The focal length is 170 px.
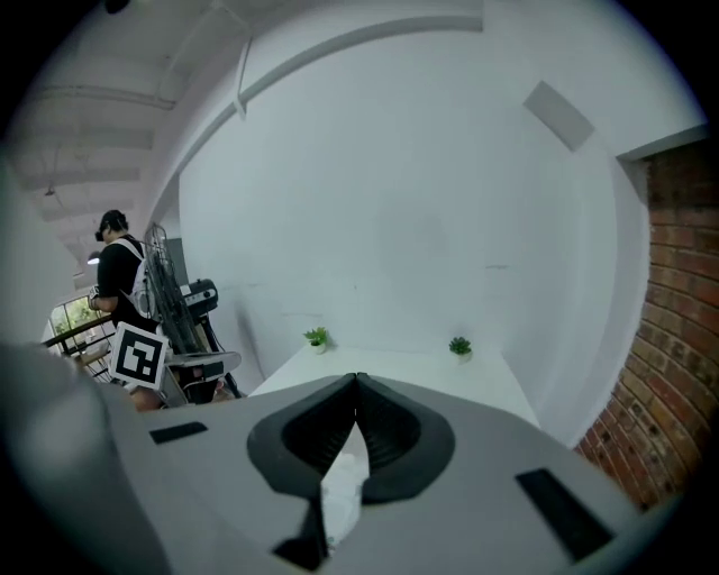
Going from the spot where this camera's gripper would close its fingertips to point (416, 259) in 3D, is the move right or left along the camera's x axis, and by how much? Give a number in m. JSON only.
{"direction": "right", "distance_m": 0.180}

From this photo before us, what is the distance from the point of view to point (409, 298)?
1.772 feet

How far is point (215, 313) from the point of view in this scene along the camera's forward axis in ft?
3.21

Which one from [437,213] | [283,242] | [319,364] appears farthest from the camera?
[283,242]

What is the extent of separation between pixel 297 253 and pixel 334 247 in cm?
16.5

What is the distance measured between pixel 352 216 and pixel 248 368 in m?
1.16

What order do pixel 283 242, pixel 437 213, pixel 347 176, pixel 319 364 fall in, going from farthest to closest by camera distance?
pixel 283 242 > pixel 319 364 > pixel 347 176 > pixel 437 213

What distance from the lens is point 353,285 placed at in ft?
1.95

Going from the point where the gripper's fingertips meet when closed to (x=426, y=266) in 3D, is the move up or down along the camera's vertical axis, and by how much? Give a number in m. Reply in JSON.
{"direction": "up", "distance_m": 0.131}

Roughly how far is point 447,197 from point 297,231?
1.754 feet

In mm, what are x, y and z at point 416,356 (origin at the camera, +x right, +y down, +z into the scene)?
(197, 228, 561)

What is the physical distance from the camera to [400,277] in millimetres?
535

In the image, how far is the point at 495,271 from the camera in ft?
1.42

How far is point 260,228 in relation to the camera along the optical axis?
0.67m

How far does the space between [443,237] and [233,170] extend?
1042mm

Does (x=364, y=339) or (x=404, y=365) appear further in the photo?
(x=364, y=339)

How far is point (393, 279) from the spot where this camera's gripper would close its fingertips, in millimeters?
461

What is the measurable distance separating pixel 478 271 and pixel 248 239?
94.2cm

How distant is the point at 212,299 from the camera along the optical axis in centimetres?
63.1

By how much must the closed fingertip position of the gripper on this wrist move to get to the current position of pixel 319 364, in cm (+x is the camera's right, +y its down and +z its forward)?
(-14.0, 21.1, 47.3)

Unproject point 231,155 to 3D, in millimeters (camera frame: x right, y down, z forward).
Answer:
(-685, -730, 628)

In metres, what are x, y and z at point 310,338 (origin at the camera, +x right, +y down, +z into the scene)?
(-0.196, 0.185, 0.642)

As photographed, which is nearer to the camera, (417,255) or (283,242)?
(417,255)

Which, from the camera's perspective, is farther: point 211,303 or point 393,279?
point 211,303

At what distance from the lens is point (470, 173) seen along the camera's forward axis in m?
0.38

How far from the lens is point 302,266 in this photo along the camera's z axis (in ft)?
2.10

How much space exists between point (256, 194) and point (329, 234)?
43.3 centimetres
